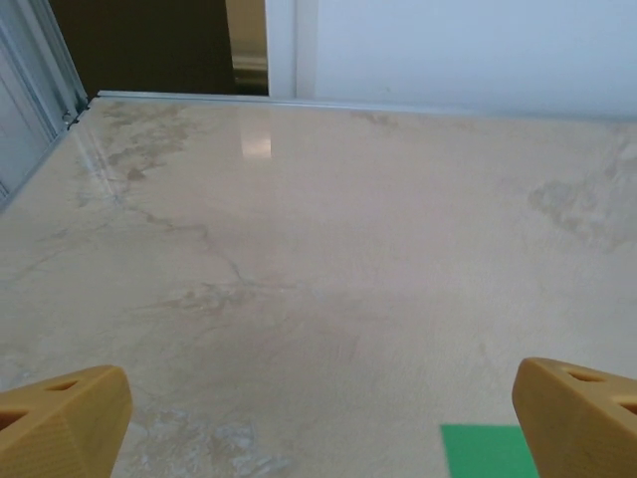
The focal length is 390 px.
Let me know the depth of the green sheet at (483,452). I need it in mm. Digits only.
206
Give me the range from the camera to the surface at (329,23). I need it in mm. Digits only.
459
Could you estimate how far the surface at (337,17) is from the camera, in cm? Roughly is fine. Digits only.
45
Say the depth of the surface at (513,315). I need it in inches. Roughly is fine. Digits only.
10
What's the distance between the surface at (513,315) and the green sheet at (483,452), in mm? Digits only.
98
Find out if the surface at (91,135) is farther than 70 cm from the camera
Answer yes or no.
no
